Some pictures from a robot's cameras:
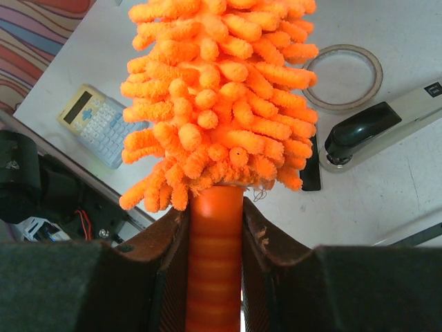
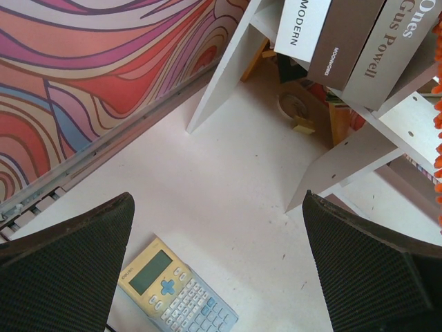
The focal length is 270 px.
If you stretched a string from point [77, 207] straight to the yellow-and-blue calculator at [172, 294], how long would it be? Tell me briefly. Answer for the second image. Roughly 17.7 cm in a straight line.
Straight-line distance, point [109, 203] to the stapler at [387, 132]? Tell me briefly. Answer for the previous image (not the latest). roughly 33.9 cm
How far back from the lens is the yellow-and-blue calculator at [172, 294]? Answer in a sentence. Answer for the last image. Its depth is about 35.5 cm.
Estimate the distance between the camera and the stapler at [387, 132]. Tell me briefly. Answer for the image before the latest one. Depth: 25.8 cm.
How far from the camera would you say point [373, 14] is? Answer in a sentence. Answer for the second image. Its depth is about 23.8 cm.
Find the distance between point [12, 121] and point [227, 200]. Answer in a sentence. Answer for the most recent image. It comes to 32.4 cm.
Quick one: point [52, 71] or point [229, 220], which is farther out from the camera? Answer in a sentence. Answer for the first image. It's point [52, 71].
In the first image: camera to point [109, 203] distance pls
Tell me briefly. Roughly 37.0 cm from the viewpoint.
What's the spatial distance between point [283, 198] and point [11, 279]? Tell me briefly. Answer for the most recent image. About 50.1 cm, straight-line.
